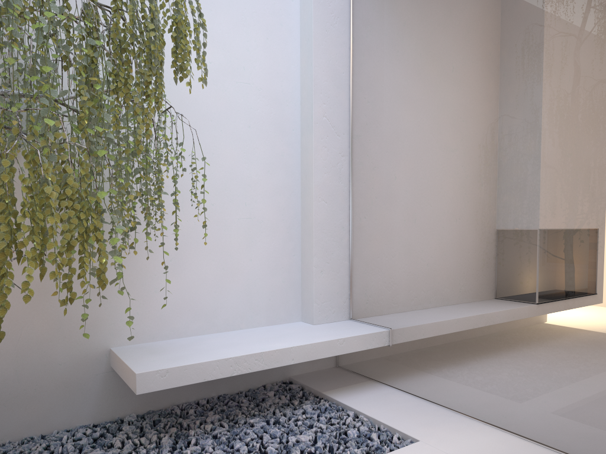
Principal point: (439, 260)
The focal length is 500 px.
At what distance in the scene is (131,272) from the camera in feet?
9.41

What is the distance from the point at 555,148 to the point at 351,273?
1.88 meters

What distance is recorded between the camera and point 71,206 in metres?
1.47

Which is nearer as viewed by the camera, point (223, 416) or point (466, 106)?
point (466, 106)

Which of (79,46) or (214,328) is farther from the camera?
(214,328)

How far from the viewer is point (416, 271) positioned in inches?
121

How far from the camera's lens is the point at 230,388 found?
10.8 feet

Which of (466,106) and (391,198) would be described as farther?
(391,198)

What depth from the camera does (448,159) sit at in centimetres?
282

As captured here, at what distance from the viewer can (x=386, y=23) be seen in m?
3.21

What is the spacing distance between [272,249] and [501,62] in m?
1.95

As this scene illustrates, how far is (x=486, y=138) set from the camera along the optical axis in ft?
8.52

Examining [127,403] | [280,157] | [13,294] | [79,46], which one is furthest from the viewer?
[280,157]

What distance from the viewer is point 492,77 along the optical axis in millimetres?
2555

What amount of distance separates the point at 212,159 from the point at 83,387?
148cm

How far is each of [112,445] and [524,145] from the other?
252 centimetres

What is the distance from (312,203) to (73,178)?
77.9 inches

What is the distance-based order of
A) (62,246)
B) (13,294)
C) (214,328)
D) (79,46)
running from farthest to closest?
(214,328), (13,294), (79,46), (62,246)

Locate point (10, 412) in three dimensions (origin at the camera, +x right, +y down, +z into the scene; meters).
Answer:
(-2.20, 0.78, 2.55)

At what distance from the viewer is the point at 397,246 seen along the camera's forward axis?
3.20 meters

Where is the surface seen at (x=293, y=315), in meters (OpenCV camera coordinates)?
(-1.06, 0.39, 3.55)

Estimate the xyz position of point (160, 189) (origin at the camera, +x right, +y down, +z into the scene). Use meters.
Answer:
(-1.27, -0.32, 2.23)

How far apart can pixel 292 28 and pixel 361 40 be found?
483 millimetres
